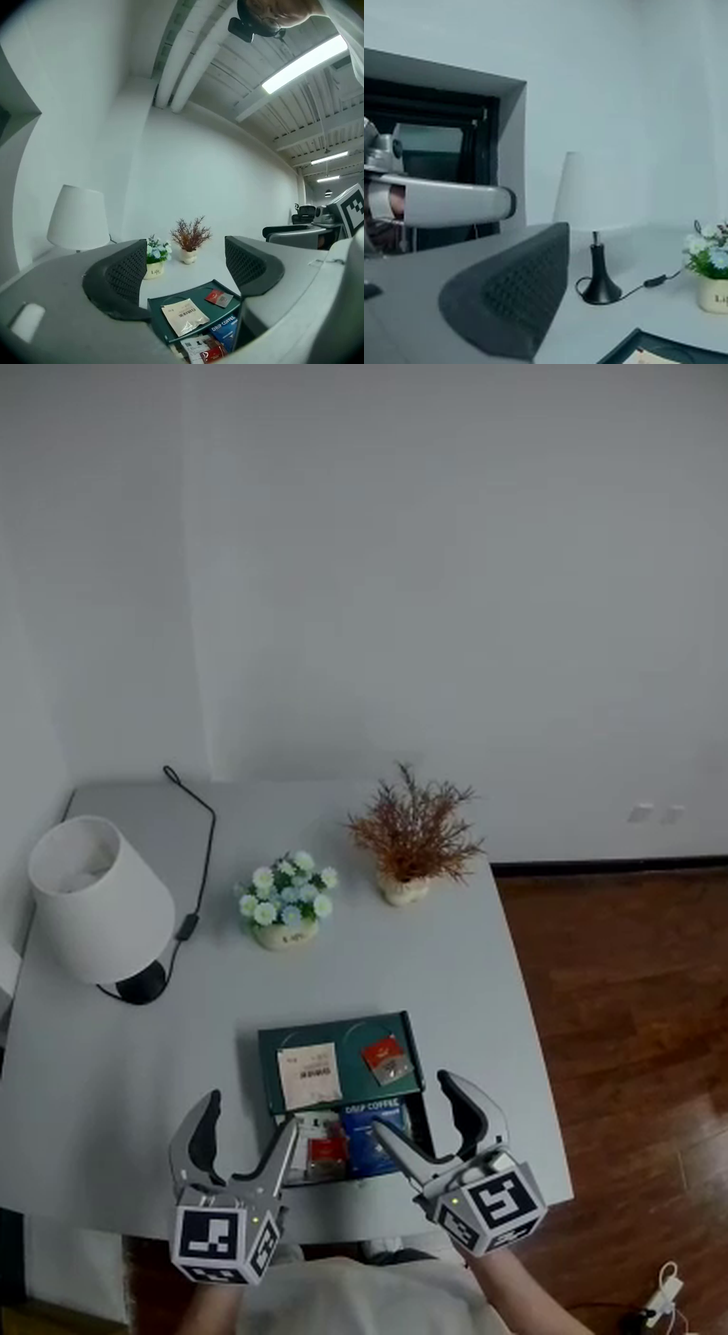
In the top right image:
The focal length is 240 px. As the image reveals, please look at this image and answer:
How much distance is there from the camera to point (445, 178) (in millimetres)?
1010

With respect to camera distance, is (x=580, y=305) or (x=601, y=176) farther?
(x=580, y=305)

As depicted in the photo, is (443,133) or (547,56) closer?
(547,56)

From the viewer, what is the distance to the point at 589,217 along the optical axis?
50.5cm

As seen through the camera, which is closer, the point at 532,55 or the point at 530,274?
the point at 530,274

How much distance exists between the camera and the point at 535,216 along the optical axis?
2.724 feet

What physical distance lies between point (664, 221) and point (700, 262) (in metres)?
0.647

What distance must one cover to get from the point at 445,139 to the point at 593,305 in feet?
2.516

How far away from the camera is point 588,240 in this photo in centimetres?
94.6

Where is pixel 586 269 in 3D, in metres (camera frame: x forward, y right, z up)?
(0.769, 0.110, -0.270)

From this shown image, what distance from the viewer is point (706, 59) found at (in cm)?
72.7

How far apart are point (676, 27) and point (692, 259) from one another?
0.998 m

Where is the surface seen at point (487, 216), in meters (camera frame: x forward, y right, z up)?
(0.186, -0.041, -0.024)

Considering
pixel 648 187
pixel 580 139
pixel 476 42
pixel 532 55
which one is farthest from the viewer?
pixel 648 187

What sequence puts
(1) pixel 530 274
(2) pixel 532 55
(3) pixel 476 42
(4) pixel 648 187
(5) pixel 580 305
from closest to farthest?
(1) pixel 530 274
(5) pixel 580 305
(3) pixel 476 42
(2) pixel 532 55
(4) pixel 648 187

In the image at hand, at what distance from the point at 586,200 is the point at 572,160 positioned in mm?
96

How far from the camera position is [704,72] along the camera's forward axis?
2.443 feet

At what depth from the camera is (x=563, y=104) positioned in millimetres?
861

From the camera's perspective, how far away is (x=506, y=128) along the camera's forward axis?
0.939 metres

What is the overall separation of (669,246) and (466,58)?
90.7 centimetres

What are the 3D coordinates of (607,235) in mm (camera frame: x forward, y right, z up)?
(1033, 244, -232)

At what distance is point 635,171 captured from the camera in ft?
3.400

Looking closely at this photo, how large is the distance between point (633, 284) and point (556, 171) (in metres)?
0.432
